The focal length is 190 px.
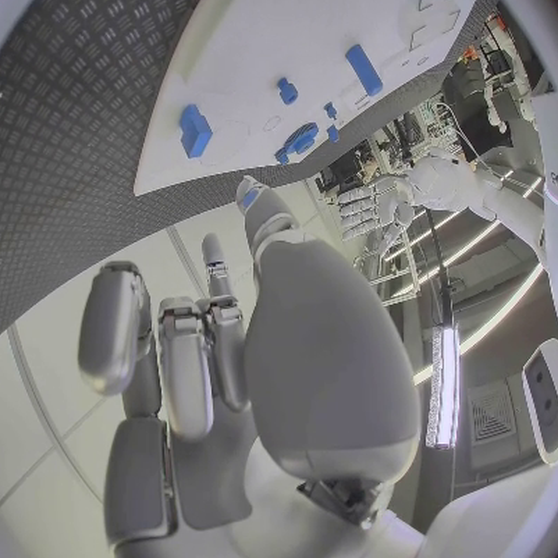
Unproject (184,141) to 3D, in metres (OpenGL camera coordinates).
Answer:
(-0.070, 0.083, -0.115)

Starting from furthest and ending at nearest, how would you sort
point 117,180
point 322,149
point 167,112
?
point 322,149 > point 117,180 > point 167,112

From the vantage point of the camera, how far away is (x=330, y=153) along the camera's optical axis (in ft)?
1.868

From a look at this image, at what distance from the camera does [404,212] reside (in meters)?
0.331

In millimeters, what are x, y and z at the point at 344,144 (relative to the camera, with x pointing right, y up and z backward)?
(217, 349, -533)

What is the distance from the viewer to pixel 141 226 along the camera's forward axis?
211 mm

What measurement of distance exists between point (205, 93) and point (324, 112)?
0.214 meters

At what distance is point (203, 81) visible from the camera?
89mm

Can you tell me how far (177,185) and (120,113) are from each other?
13.0cm

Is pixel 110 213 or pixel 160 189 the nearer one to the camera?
pixel 110 213

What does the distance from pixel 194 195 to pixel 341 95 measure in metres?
0.246

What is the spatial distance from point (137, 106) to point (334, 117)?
255 millimetres

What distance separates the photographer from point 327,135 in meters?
0.369

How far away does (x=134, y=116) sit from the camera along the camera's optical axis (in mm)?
82

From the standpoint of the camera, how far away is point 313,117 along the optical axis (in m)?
0.246

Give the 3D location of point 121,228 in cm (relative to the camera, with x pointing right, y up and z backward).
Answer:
(-19.5, 5.1, -18.0)

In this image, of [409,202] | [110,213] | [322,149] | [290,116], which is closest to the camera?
[110,213]

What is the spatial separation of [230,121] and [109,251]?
214 millimetres

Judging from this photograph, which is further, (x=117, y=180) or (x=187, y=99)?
(x=117, y=180)

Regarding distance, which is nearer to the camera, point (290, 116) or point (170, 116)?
point (170, 116)

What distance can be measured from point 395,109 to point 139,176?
642 millimetres

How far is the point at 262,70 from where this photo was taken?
0.344 ft

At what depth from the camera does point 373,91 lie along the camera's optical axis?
119 mm
